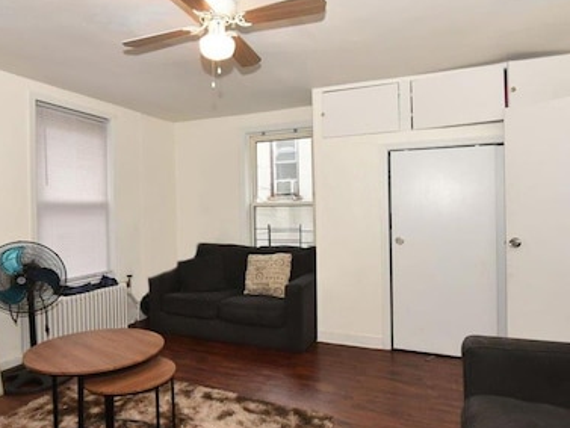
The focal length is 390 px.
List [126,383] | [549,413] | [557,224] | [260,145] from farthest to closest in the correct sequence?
[260,145] > [557,224] > [126,383] > [549,413]

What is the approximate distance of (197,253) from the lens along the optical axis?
465 cm

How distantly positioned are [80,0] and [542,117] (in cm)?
289

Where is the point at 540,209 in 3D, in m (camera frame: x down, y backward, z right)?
(-0.03, -2.66, 1.71)

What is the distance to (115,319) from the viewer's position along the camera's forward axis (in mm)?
3898

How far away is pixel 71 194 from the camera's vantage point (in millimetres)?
3714

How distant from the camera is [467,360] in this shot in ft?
5.87

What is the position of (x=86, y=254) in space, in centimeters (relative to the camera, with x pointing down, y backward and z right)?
(40, -386, -195)

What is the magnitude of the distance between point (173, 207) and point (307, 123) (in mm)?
1993

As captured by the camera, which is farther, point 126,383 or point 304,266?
point 304,266

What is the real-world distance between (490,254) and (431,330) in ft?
2.63

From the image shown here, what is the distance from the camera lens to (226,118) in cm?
468

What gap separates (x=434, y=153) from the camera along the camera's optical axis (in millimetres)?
3375

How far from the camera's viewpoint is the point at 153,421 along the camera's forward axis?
91.0 inches

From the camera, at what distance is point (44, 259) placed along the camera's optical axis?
2725 mm

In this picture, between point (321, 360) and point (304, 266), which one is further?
point (304, 266)

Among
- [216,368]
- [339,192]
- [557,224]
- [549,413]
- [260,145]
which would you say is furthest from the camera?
[260,145]

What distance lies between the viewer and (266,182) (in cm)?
460

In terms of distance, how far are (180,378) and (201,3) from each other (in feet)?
8.10

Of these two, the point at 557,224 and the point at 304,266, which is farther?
the point at 304,266

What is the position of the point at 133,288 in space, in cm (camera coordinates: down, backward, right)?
(81, -431, -166)

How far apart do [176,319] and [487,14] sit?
11.6 ft

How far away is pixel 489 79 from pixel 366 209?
141 cm
